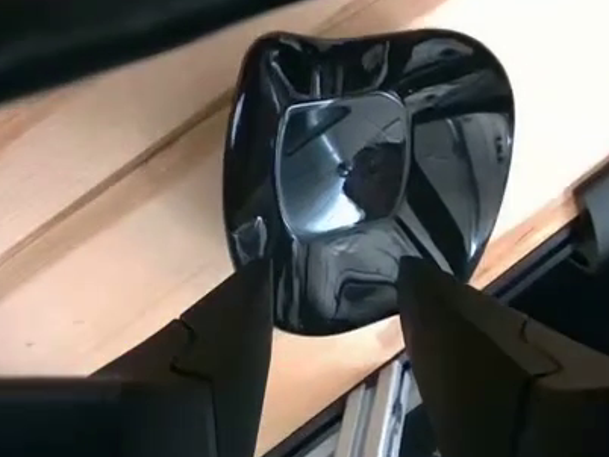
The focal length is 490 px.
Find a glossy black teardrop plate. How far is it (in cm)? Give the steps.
Position in the image: (370, 132)
Endpoints: (368, 38), (368, 323)
Size in pixels = 323 - 38 = 285 px
Physical size ≈ 7.0 cm
Depth = focal length * physical size / size in pixels = 490 * 7.0 / 285 = 12.0 cm
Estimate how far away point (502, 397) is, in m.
0.064
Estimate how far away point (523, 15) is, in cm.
14.5
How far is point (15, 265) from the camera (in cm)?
12.1
